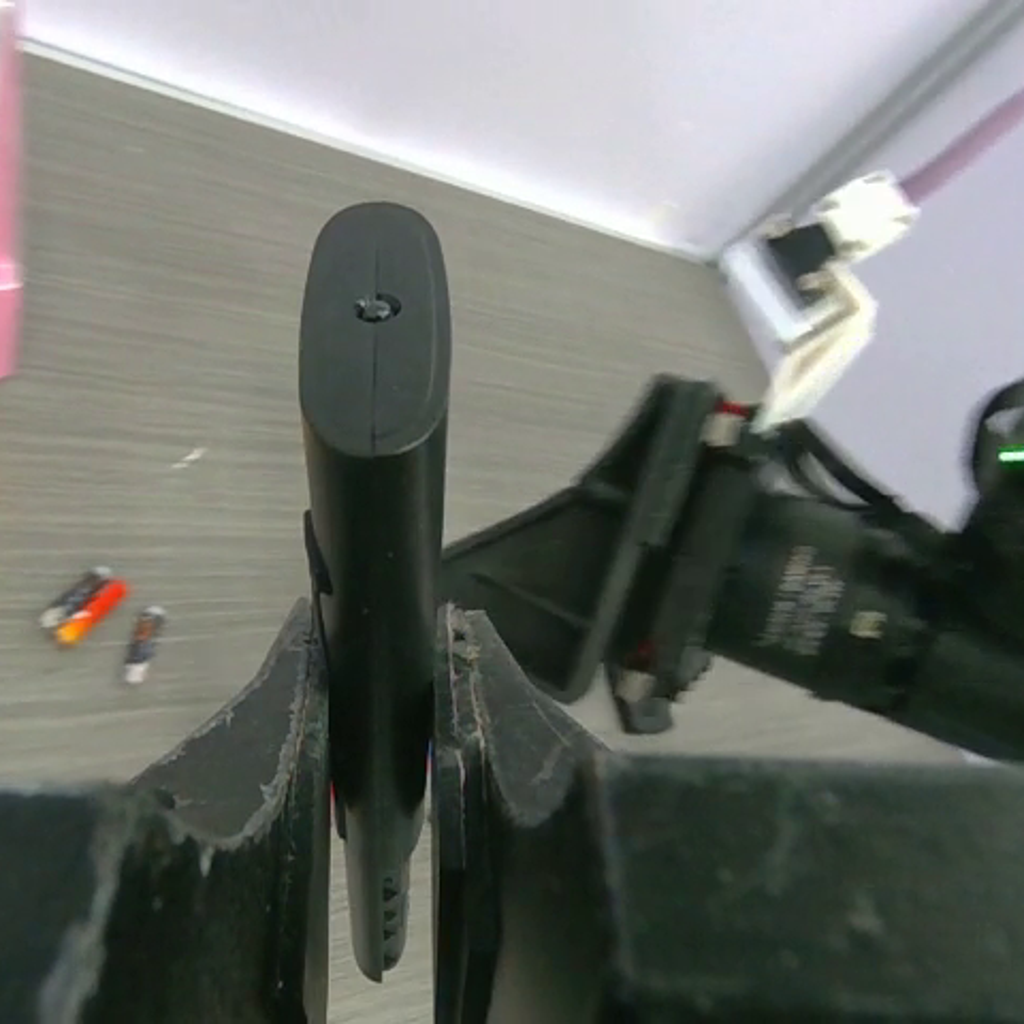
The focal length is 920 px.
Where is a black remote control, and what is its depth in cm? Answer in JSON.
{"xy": [374, 427], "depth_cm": 7.9}
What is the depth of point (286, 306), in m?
0.636
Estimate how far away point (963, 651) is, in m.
0.235
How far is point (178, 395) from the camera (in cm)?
54.7
